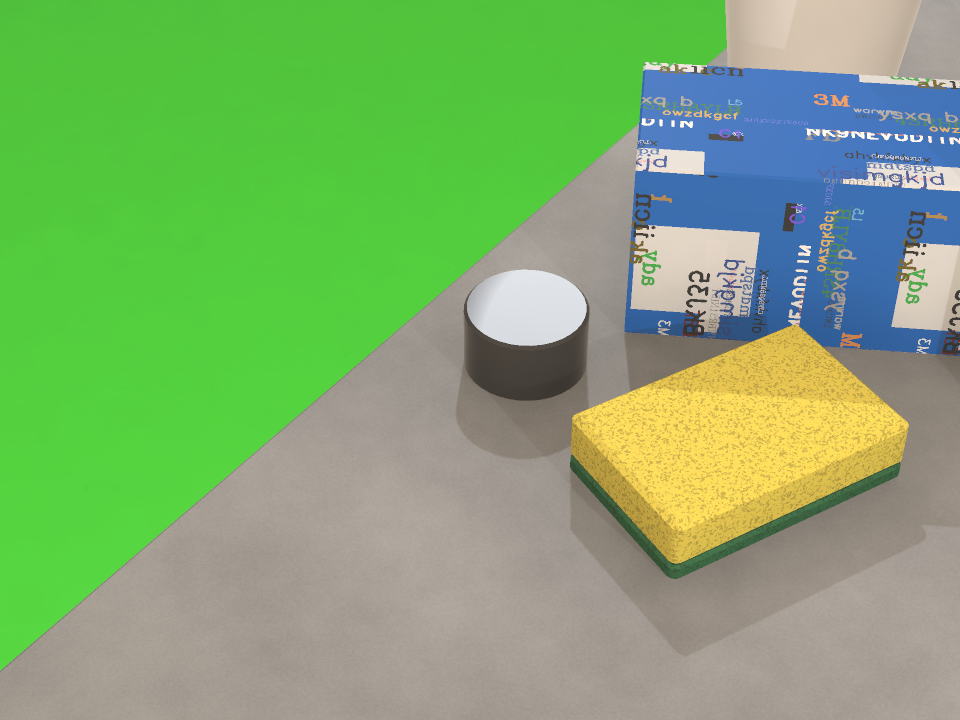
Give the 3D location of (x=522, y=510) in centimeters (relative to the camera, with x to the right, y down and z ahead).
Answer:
(1.4, 4.8, 58.9)

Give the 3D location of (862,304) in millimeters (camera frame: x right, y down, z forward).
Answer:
(133, -19, 635)

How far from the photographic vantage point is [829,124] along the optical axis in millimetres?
628

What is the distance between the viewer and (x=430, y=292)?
2.149 meters

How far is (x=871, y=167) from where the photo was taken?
609 mm

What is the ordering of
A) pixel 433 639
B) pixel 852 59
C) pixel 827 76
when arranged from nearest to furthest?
1. pixel 433 639
2. pixel 827 76
3. pixel 852 59

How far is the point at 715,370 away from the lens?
60.4 centimetres

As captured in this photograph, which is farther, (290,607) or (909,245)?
(909,245)

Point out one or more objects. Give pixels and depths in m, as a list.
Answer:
- cylinder [526,335]: 0.616 m

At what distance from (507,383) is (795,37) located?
0.602 feet

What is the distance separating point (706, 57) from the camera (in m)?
2.540

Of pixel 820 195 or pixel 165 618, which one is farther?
pixel 820 195

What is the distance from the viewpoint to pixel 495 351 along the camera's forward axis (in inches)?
24.27

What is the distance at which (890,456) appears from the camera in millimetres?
590

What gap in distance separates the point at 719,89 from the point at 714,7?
2.055 m

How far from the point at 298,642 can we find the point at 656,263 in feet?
0.609

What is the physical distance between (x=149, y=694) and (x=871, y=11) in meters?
0.363

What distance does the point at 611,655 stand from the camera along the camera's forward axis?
0.544 metres
